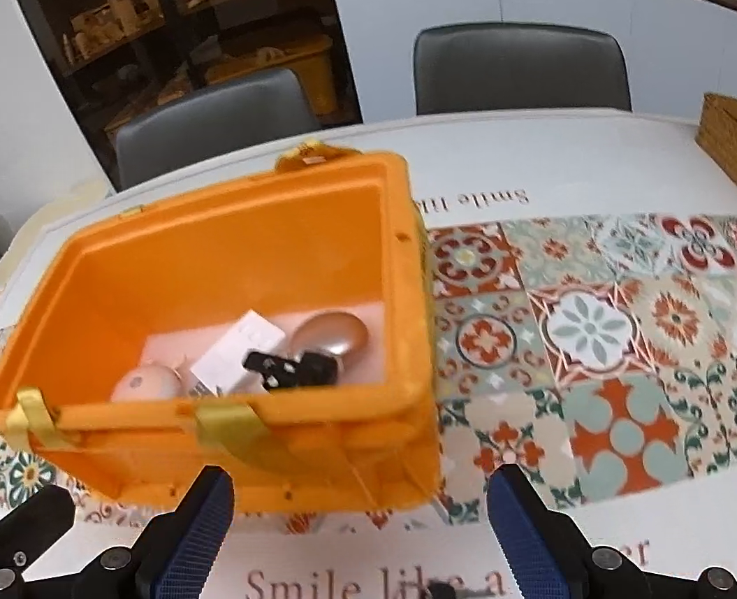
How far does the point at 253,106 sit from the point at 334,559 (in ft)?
2.196

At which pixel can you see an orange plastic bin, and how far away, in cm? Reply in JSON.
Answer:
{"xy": [283, 458], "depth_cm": 17.6}

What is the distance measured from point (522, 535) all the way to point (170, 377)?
0.314 meters

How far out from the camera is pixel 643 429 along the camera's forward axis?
0.863ft

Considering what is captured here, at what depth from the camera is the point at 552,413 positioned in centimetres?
28.8

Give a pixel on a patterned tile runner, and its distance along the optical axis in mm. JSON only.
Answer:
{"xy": [633, 367], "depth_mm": 298}

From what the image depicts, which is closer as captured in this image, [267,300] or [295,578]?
[295,578]

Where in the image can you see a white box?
(237,354)

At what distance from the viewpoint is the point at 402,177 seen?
258 mm

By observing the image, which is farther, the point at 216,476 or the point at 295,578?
the point at 295,578

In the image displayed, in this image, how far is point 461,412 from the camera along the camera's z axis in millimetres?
304

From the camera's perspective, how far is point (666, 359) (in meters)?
0.297

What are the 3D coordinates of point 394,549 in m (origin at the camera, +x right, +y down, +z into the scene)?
(0.017, 0.160, 0.244)

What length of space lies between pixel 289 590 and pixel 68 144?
183.3 cm

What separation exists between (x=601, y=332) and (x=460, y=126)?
0.406 meters

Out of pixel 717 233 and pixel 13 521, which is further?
pixel 717 233

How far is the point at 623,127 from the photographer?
0.570 metres

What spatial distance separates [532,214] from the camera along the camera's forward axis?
0.442m

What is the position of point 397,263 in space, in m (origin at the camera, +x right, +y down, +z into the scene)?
(0.014, -0.017, 0.206)

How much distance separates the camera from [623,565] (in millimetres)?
64
